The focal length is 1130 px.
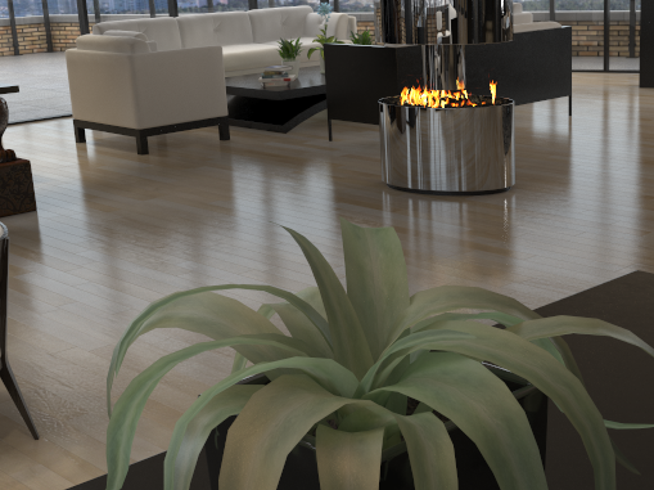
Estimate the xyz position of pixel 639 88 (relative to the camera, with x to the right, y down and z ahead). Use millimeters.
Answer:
(3097, -1560, 11072)

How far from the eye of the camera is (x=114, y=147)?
29.9 ft

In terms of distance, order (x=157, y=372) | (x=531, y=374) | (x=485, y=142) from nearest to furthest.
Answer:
(x=531, y=374) < (x=157, y=372) < (x=485, y=142)

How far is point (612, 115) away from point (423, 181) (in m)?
3.33

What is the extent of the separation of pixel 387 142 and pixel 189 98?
2443 mm

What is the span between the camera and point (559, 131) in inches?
346

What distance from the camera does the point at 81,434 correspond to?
369 cm

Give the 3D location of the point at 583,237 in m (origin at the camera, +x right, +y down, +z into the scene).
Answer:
(1.30, -0.04, 5.67)

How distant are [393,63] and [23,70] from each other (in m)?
4.08

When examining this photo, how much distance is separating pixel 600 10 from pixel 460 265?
7902 millimetres

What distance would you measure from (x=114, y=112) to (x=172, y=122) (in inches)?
17.4

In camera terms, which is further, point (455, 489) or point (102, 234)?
point (102, 234)

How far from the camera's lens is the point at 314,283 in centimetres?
516

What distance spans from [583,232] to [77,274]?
99.5 inches

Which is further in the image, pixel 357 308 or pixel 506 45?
pixel 506 45

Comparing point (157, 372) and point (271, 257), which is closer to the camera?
point (157, 372)

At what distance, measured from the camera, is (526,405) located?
648 millimetres

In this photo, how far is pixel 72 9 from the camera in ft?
35.7

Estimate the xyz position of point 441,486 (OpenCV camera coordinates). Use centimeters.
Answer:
(6, 12, 55)

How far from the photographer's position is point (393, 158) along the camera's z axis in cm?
694

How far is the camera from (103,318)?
191 inches

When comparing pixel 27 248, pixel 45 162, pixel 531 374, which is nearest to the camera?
pixel 531 374

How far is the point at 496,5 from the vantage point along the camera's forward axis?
21.2 feet
